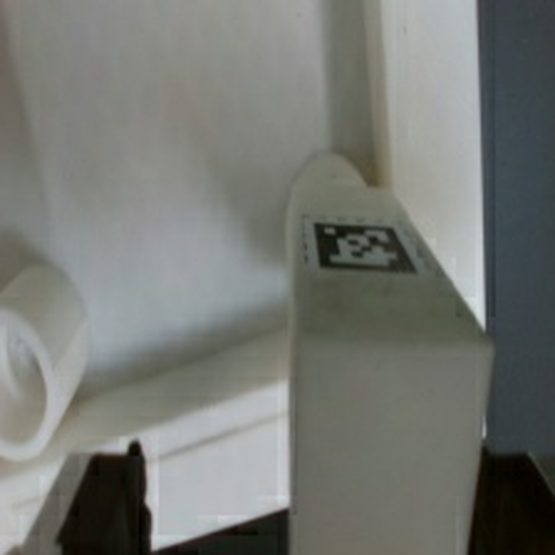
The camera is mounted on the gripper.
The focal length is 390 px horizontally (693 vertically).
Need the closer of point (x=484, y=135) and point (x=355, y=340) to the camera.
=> Point (x=355, y=340).
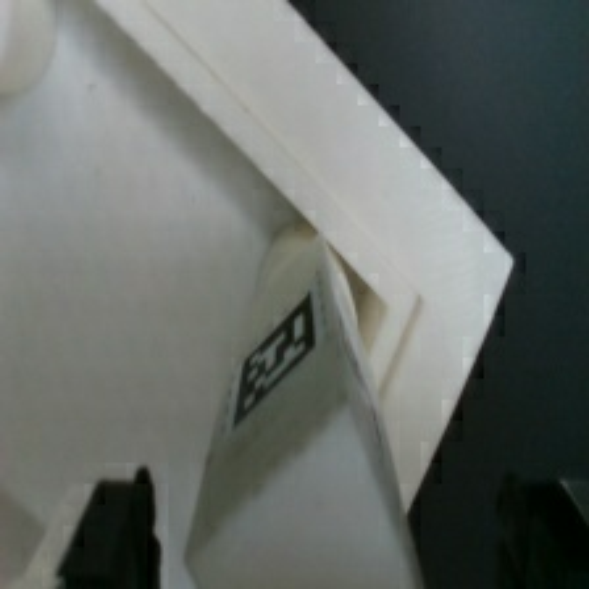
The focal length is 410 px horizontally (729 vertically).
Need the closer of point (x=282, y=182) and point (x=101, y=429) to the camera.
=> Point (x=282, y=182).
